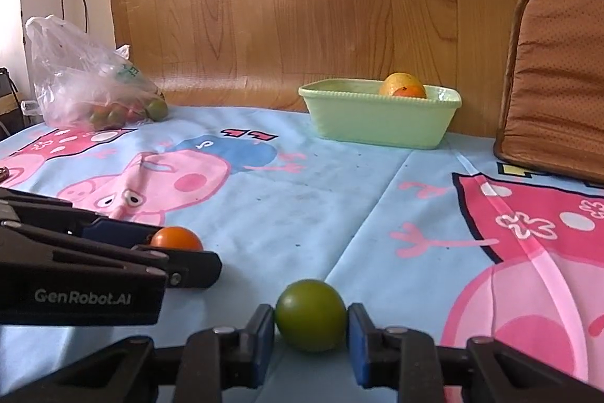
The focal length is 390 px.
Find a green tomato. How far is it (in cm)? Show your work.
Position in the image: (311, 316)
Endpoints: (311, 279), (311, 353)
Size in pixels = 353 - 279 = 74 px
Actual size ~ 2.6 cm
Distance from the camera = focal length * actual size / size in pixels = 390 * 2.6 / 74 = 13.7 cm
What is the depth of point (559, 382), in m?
0.06
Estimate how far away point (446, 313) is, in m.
0.17
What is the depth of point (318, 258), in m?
0.21
